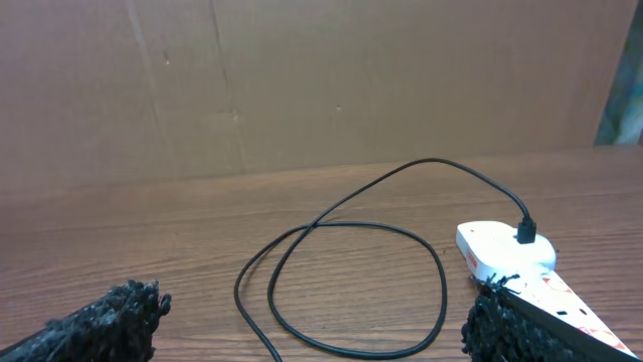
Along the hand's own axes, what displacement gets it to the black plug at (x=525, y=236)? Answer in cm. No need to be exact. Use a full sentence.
The gripper should go 19 centimetres to the right, 10 centimetres down and 17 centimetres forward.
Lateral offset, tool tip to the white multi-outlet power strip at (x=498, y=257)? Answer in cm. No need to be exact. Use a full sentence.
For the fingers to line up with the white multi-outlet power strip at (x=498, y=257), the hand should shift 16 centimetres to the right.
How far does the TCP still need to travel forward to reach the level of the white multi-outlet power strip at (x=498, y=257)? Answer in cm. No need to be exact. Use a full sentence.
Only counting the approach direction, the white multi-outlet power strip at (x=498, y=257) is forward of the fingertip plane by 16 centimetres.
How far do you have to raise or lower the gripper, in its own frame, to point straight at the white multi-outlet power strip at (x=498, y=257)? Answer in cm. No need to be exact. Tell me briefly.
Move 11 centimetres down.
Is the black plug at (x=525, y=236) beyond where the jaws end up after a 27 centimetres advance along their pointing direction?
No.
